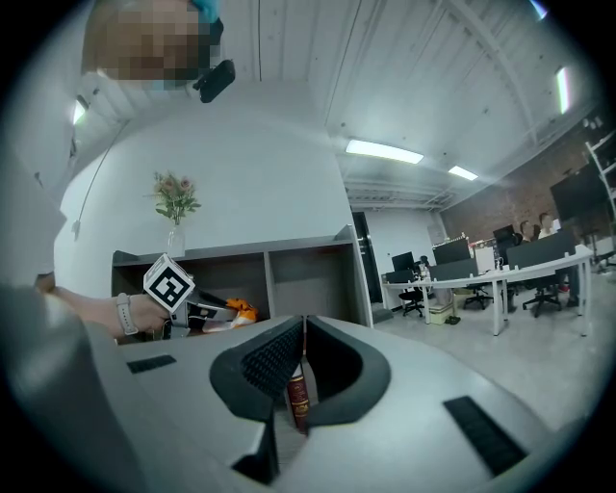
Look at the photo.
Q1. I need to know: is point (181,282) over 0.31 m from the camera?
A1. no

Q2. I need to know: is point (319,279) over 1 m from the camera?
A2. no

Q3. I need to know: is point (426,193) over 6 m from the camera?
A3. no

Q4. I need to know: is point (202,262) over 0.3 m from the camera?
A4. yes

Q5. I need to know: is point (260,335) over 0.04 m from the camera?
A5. yes

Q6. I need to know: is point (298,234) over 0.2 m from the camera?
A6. yes

